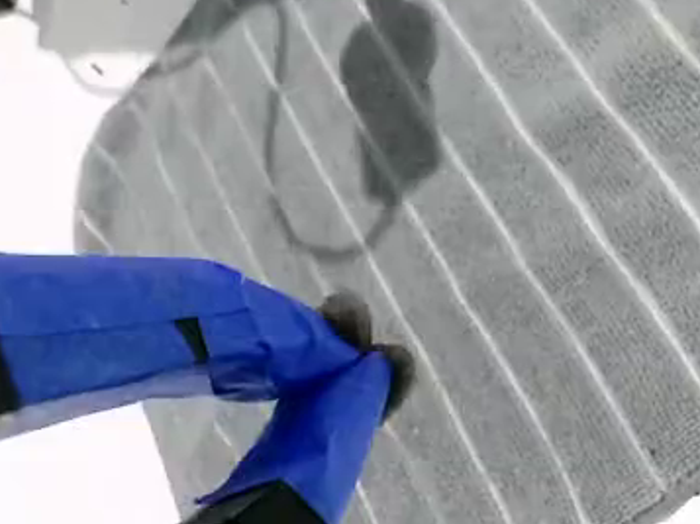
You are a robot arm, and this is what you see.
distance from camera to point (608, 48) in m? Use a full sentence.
The image puts point (608, 48) at a depth of 0.244 m.

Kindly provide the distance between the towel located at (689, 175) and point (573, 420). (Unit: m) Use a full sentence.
The 3D distance between the towel located at (689, 175) and point (573, 420) comes to 0.074 m.

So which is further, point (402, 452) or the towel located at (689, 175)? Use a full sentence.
Between point (402, 452) and the towel located at (689, 175), the more distant from the lens is point (402, 452).

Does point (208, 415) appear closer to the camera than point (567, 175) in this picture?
nope

